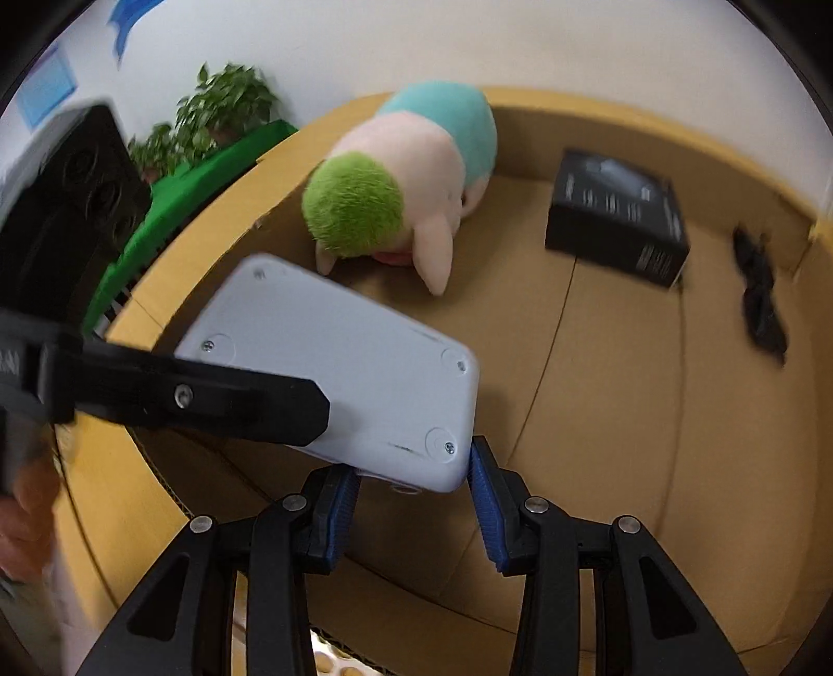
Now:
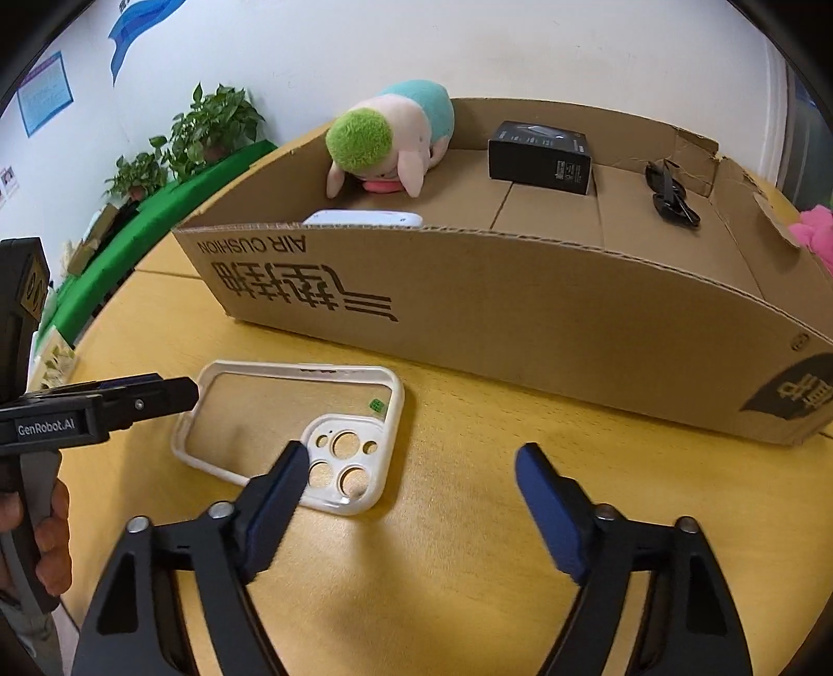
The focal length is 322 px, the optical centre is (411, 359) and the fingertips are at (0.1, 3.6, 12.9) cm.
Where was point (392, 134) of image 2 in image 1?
[402, 203]
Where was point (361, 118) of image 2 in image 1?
[351, 181]
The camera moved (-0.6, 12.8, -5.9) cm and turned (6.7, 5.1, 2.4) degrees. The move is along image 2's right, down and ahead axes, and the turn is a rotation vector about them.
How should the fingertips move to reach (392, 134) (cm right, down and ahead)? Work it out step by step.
Same point in image 1: (402, 203)
Lens distortion: too large to triangulate
Estimated depth ≈ 22.4 cm
Right of the camera ≈ -1.7 cm
Down from the camera ≈ -19.2 cm
From the fingertips = (right, down, depth) - fingertips = (-1.7, -19.2, 22.4) - (0.1, 3.6, 12.9) = (-1.8, -22.8, 9.5) cm
Between the fingers? no
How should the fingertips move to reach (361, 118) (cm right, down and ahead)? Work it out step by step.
Same point in image 1: (351, 181)
Lens distortion: too large to triangulate
Estimated depth ≈ 20.9 cm
Right of the camera ≈ -4.2 cm
Down from the camera ≈ -20.1 cm
From the fingertips = (right, down, depth) - fingertips = (-4.2, -20.1, 20.9) - (0.1, 3.6, 12.9) = (-4.3, -23.7, 8.0) cm
Between the fingers? no
